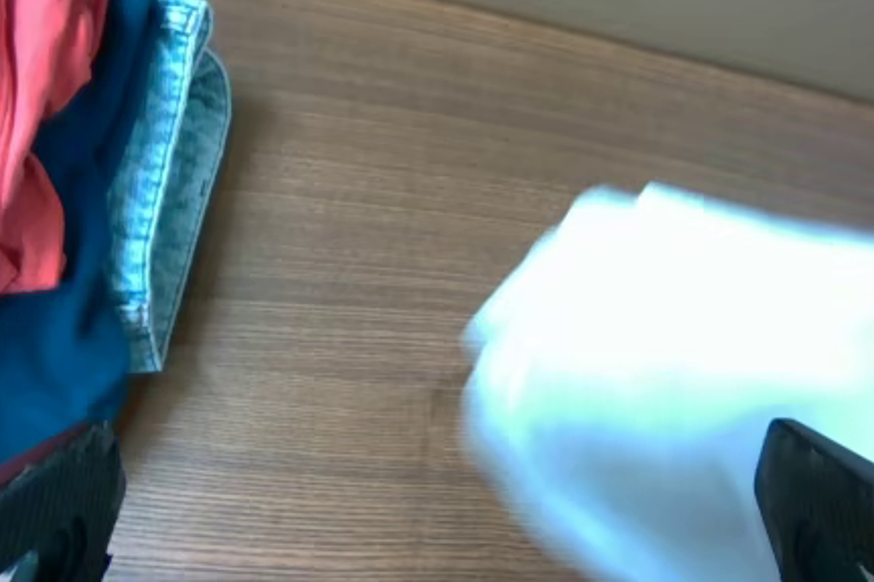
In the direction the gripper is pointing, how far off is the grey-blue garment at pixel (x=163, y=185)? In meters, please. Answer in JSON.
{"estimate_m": 0.215}
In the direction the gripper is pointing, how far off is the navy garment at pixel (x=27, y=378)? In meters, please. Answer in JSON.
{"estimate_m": 0.138}
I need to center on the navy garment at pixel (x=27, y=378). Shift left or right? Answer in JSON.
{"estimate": "left"}
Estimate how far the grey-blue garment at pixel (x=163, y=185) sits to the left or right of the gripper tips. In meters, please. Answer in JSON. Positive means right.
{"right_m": -0.133}
